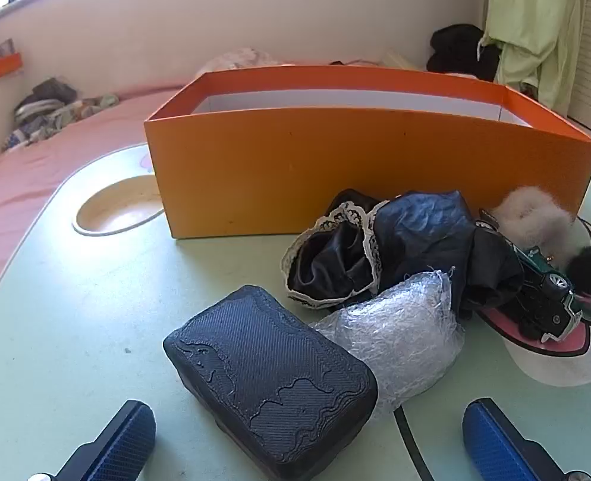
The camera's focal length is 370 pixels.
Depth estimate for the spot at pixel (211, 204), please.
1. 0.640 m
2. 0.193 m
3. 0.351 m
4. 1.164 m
2.

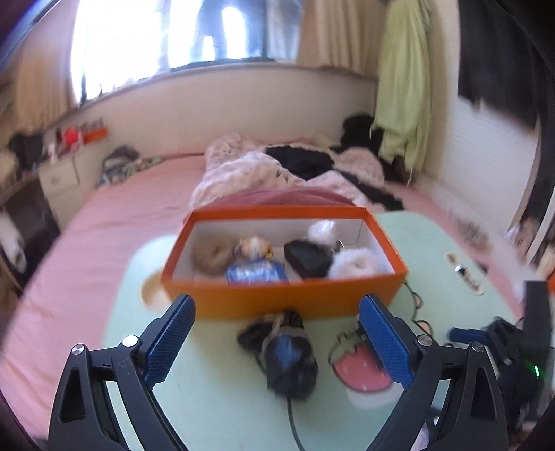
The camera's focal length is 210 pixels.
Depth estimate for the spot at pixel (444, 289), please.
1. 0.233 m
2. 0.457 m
1.

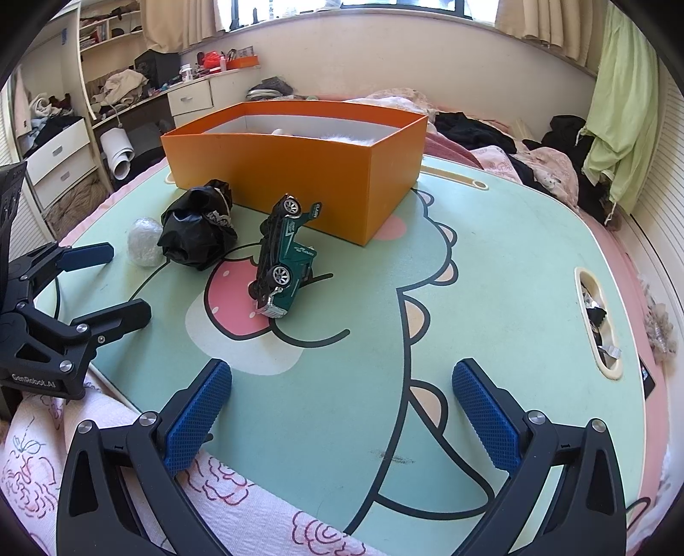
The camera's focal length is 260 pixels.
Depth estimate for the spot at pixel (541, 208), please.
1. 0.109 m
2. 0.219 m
2.

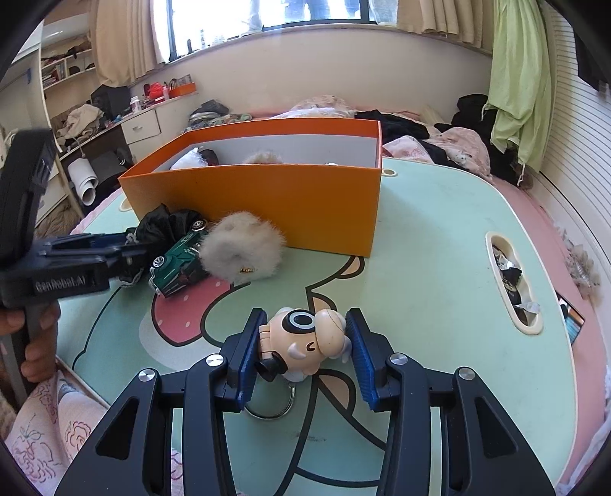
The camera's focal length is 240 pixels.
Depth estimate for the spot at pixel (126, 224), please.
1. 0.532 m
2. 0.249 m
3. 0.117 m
2.

